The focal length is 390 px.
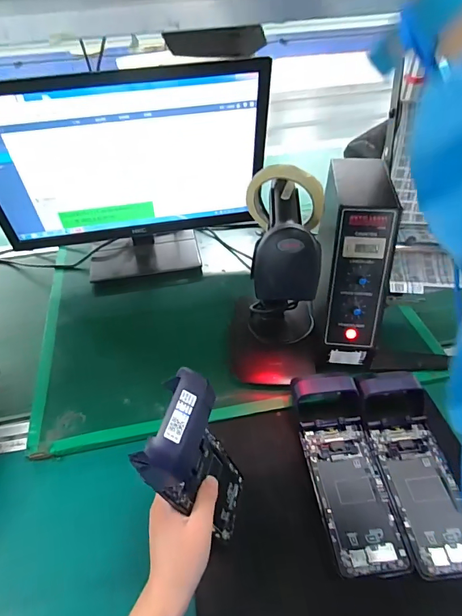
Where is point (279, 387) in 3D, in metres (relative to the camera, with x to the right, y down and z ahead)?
(0.068, 0.113, 0.555)

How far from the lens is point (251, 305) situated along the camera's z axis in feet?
1.967

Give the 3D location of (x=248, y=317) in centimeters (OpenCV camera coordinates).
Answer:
(2.6, 1.4, 60.8)

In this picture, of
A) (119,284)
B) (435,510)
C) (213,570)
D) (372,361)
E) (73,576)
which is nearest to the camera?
(213,570)

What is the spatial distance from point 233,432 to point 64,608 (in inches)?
38.17

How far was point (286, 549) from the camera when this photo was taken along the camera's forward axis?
44.8cm

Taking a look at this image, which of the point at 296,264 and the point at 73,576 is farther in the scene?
the point at 73,576

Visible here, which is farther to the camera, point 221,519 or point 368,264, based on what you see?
point 368,264

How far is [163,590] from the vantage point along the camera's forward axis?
324 mm

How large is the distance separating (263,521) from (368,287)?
12.37 inches

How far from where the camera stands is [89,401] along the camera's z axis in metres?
0.532

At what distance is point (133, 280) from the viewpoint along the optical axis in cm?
74.7

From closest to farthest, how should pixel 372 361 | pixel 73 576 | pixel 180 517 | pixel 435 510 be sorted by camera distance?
pixel 180 517 < pixel 435 510 < pixel 372 361 < pixel 73 576

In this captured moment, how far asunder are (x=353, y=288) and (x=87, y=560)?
1.116m

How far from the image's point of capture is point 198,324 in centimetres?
60.0

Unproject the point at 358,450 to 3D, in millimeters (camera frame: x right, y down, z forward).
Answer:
(155, 173, 477)

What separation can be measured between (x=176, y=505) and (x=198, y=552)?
0.044 metres

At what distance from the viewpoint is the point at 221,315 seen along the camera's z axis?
605 mm

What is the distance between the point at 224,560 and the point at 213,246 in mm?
552

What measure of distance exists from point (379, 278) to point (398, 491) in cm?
25.1

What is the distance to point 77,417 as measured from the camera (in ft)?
1.695

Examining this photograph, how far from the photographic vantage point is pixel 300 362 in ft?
1.882

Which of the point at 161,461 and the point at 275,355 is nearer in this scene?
the point at 161,461
